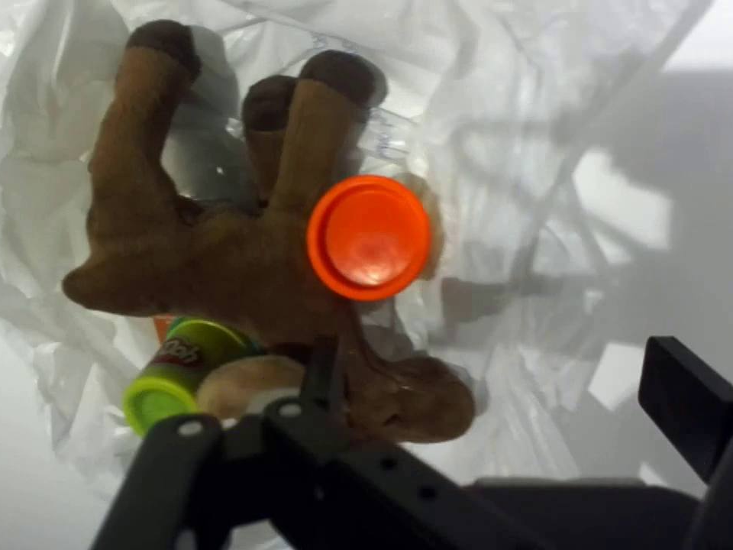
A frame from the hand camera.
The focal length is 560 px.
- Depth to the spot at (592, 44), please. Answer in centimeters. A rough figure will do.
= 23
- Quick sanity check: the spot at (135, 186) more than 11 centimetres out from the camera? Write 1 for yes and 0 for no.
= 1
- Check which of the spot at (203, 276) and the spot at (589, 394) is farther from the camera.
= spot at (589, 394)
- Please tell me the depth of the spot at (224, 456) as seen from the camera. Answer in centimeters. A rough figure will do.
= 11
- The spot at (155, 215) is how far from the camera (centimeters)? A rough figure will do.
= 23
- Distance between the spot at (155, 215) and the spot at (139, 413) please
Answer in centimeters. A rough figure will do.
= 9
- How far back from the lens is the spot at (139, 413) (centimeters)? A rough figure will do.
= 25
